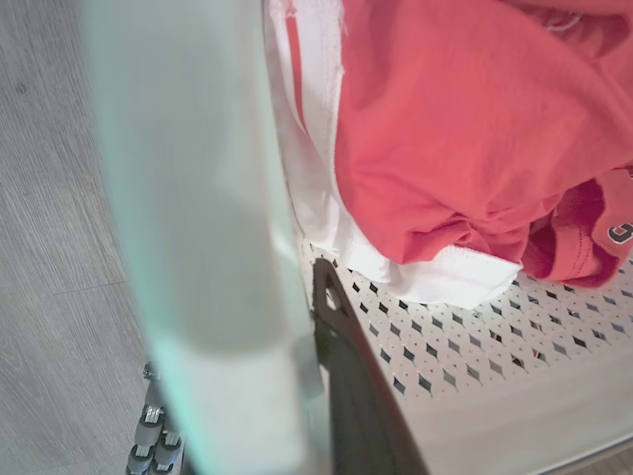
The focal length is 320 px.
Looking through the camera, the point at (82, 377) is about 45.6 centimeters away.
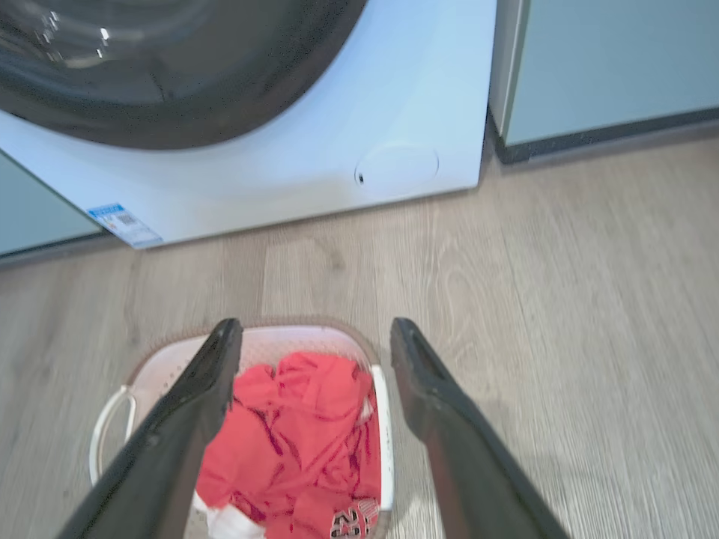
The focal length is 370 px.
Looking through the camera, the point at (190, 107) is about 35.9 centimeters away.
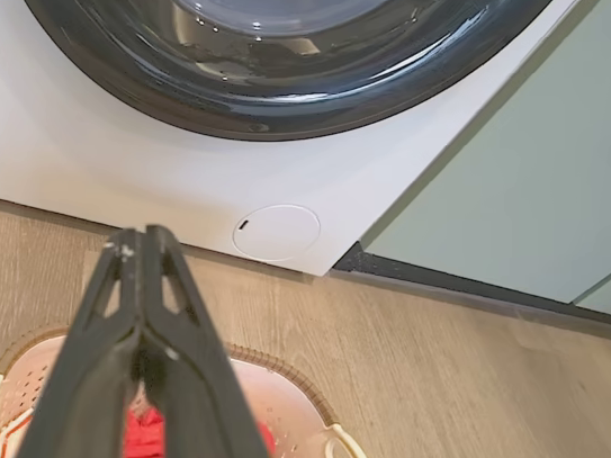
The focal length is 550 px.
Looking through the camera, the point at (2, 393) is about 37.4 centimeters away.
